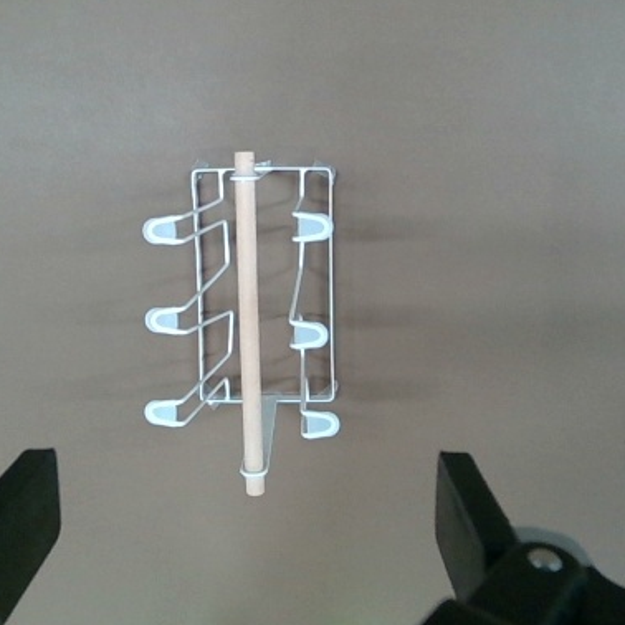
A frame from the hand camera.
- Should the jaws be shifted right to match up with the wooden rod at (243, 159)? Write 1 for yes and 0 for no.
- 0
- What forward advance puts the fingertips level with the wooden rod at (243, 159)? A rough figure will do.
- about 11 in
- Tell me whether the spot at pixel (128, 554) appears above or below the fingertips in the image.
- below
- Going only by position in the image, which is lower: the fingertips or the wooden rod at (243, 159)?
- the fingertips
